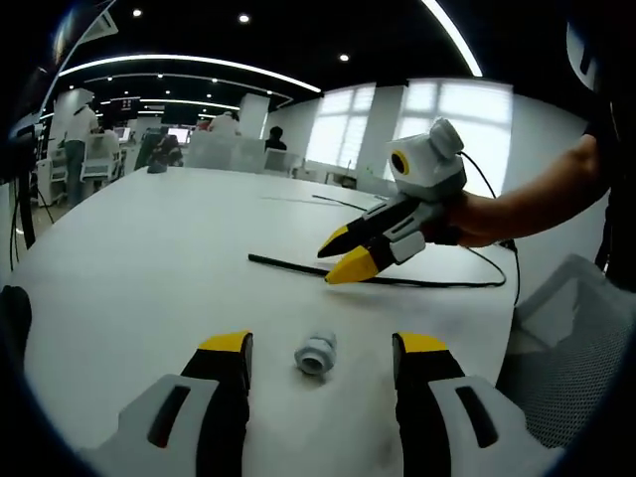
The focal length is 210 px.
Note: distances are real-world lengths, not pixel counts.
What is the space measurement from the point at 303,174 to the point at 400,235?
3.967 m

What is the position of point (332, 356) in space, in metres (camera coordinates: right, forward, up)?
(0.006, 0.106, -0.065)

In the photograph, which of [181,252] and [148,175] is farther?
[148,175]

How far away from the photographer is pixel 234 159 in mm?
1138

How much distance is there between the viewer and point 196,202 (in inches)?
15.08

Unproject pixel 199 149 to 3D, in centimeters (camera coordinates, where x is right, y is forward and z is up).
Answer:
(-70.5, 98.7, 52.7)

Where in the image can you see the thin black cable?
(289, 264)

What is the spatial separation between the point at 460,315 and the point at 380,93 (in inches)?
153.98

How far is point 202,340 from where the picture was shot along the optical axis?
111 mm

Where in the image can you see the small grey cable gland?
(315,352)

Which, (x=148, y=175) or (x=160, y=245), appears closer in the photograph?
(x=160, y=245)

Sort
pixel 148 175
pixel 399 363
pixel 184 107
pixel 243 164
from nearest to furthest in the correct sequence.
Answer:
pixel 399 363
pixel 148 175
pixel 243 164
pixel 184 107

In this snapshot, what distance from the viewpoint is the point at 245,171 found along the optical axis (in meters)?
1.210

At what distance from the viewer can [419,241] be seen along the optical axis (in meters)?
0.178

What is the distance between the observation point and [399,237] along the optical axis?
182 millimetres

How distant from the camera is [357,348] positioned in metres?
0.142

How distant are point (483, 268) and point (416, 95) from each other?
10.415ft

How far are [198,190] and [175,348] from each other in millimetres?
502

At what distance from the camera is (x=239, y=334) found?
97mm
